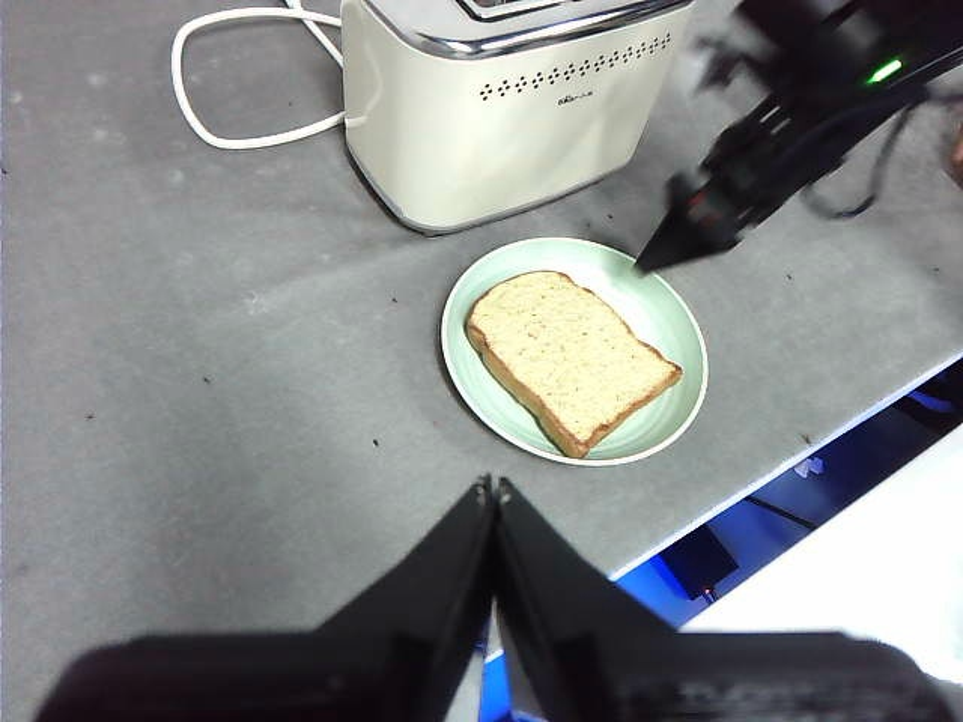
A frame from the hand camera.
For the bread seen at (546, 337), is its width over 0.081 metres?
yep
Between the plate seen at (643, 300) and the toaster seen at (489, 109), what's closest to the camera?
the toaster
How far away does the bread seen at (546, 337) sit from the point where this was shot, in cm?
50.1 centimetres
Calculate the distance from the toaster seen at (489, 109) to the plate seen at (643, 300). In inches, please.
7.7 inches
